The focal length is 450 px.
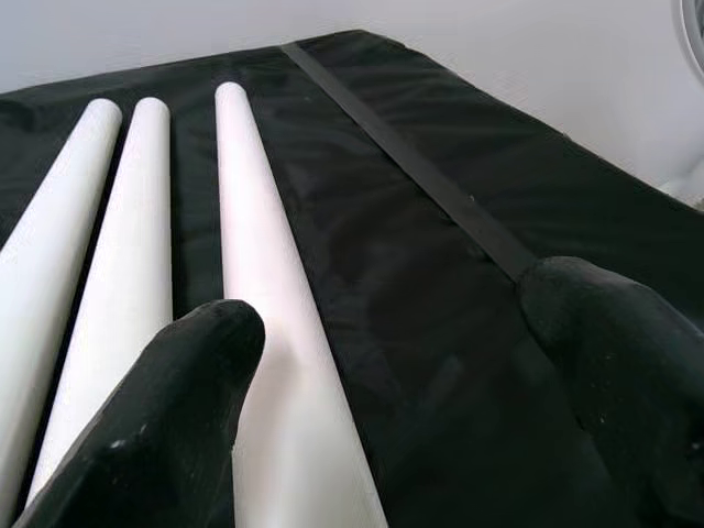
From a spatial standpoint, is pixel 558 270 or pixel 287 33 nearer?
pixel 558 270

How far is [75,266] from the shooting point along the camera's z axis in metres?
0.170

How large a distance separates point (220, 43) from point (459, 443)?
1.339ft

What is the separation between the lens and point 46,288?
153mm

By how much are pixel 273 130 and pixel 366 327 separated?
0.171m

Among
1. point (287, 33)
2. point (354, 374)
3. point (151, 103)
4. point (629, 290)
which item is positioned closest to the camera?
point (629, 290)

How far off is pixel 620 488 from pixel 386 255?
127mm

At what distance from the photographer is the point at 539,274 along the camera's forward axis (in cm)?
9.3

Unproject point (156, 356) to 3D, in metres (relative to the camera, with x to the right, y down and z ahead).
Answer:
(-0.031, 0.015, 0.070)

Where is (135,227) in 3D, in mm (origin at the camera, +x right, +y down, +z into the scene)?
(-86, -12, 175)

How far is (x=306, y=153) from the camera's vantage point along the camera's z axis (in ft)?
0.835

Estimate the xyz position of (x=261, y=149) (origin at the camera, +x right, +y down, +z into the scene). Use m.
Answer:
(-0.046, -0.055, 0.224)

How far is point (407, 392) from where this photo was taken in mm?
140

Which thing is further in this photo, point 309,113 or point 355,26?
point 355,26

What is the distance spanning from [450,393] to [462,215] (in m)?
0.091

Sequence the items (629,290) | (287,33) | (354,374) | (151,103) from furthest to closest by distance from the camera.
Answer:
1. (287,33)
2. (151,103)
3. (354,374)
4. (629,290)

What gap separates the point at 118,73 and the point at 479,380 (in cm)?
41.0

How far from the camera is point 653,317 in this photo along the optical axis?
65 mm

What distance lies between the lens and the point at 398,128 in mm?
273

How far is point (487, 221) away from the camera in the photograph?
198 mm

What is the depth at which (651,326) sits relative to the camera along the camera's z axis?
64mm

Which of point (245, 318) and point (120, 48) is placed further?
point (120, 48)
